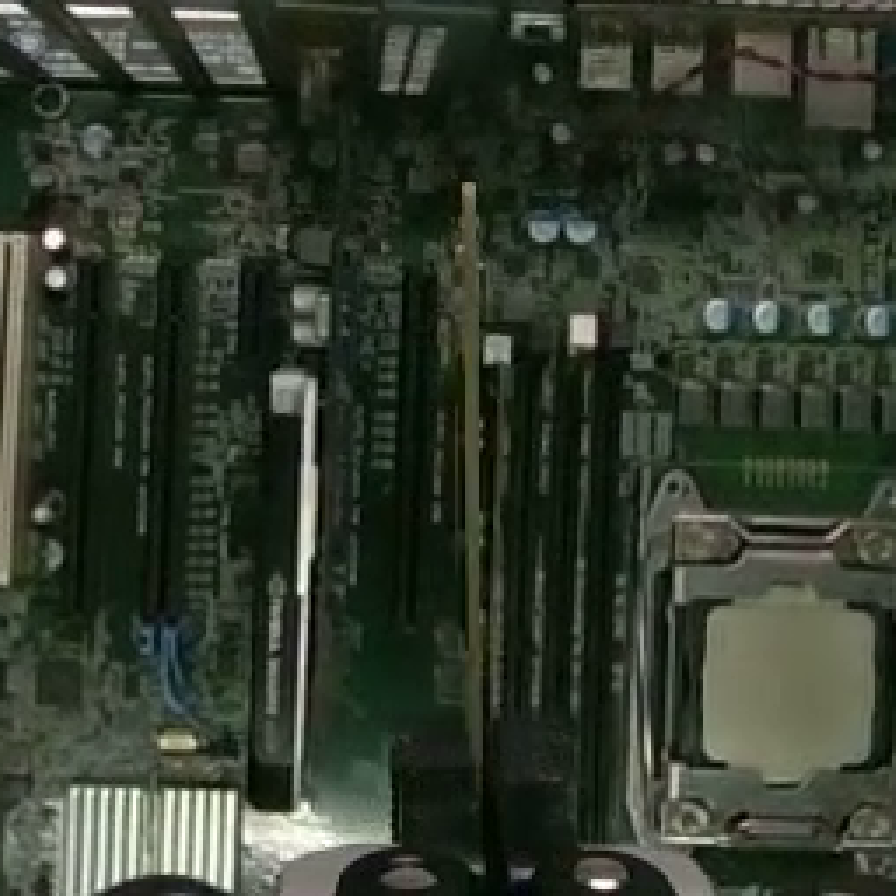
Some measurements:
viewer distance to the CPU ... 345 millimeters
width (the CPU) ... 43 millimeters
